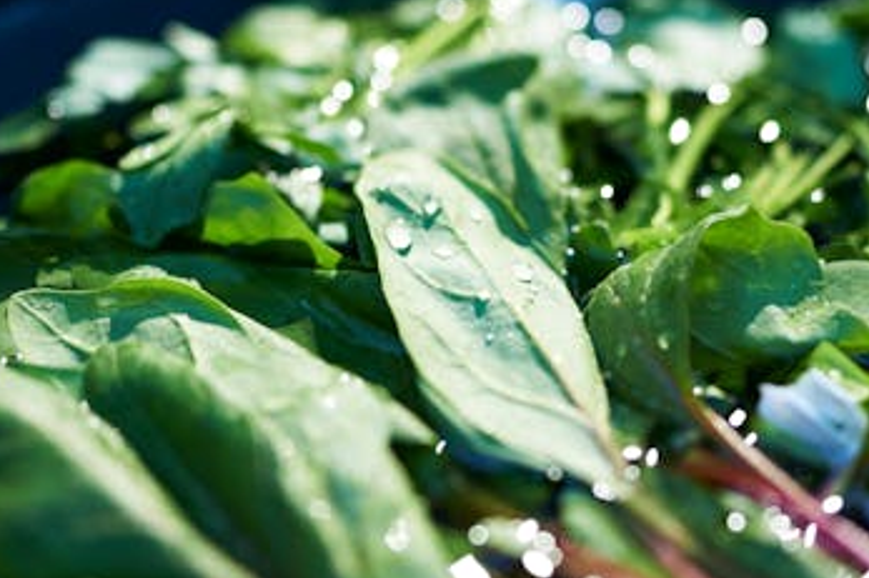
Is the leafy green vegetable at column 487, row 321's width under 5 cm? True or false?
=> True.
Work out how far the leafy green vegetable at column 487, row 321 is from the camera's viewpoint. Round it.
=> Around 25 in.
